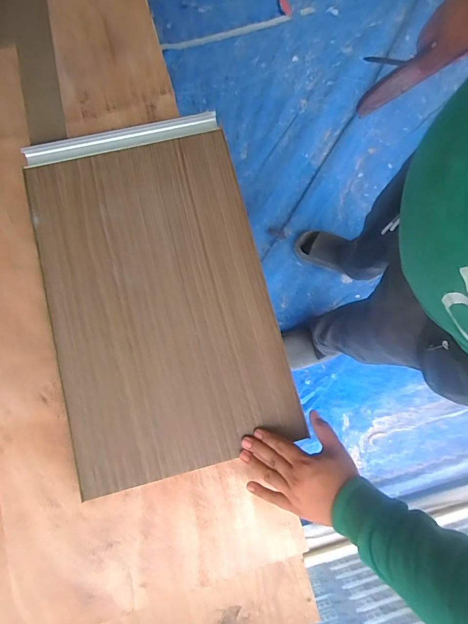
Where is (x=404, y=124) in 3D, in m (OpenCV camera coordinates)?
(0.607, -0.668, 1.353)

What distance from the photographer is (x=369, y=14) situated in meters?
1.41

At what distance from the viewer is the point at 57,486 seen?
0.53m

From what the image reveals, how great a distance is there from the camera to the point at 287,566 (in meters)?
0.54

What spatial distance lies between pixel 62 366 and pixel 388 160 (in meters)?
1.27

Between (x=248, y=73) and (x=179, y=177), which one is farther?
(x=248, y=73)

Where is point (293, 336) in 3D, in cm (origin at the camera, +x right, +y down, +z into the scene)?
(18.1, 7.3, 114.4)

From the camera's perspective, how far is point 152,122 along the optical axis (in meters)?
0.63

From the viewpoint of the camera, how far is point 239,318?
22.52 inches

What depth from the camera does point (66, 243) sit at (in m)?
0.57

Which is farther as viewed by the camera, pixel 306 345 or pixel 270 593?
pixel 306 345

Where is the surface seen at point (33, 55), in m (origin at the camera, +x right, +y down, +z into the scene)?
(-0.346, -0.445, 0.657)

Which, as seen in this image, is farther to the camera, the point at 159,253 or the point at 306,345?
the point at 306,345

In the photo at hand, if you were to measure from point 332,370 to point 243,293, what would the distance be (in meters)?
0.71

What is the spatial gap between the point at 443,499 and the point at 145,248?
3.674 ft

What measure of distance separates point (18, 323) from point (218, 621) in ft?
1.66

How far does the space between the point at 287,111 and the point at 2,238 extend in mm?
1106

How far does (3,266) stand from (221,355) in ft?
1.21

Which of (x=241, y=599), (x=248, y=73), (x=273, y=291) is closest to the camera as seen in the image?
(x=241, y=599)

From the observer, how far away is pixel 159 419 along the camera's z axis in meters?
0.54

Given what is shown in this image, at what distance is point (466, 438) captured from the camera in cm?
116.2

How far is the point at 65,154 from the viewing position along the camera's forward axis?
61.9 cm

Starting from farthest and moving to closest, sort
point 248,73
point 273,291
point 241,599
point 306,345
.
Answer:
1. point 248,73
2. point 273,291
3. point 306,345
4. point 241,599
